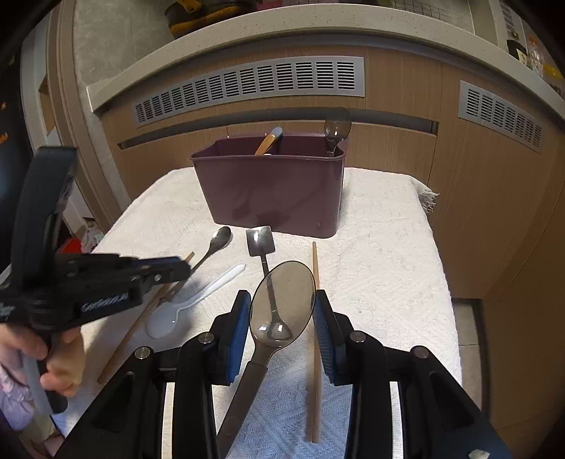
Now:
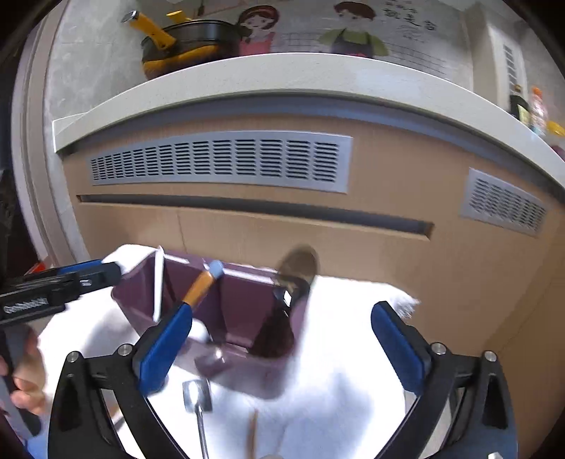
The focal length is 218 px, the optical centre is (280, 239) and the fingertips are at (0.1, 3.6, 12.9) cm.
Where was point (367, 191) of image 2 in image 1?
[380, 95]
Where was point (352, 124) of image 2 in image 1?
[362, 49]
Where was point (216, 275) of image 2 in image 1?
[278, 136]
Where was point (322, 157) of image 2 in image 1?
[343, 72]
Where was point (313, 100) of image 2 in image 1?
[330, 35]
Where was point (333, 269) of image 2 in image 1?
[361, 162]
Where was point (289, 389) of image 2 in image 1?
[339, 231]
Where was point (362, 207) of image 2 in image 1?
[379, 107]
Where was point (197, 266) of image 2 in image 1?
[260, 135]
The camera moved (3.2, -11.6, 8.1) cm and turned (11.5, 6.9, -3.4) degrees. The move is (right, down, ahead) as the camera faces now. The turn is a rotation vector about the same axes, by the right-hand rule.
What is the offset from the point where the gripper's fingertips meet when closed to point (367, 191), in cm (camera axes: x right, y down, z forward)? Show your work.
Match in image 1: (380, 95)
Lens distortion: too large to triangulate
Depth ≈ 28.2 cm
Right of the camera ≈ 12.1 cm
Down from the camera ≈ -6.7 cm
From the fingertips = (right, down, depth) − fingertips = (12.1, -6.7, 28.2) − (0.1, 3.6, 12.9) = (12.0, -10.3, 15.3) cm
Would the fingertips close on that exact spot? no
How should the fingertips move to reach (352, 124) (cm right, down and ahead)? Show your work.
Match in image 1: (362, 49)
Lens distortion: too large to triangulate
Depth ≈ 24.3 cm
Right of the camera ≈ 9.3 cm
Down from the camera ≈ -15.0 cm
From the fingertips = (right, down, depth) − fingertips = (9.3, -15.0, 24.3) − (0.1, 3.6, 12.9) = (9.2, -18.6, 11.4) cm
Would the fingertips close on that exact spot? no
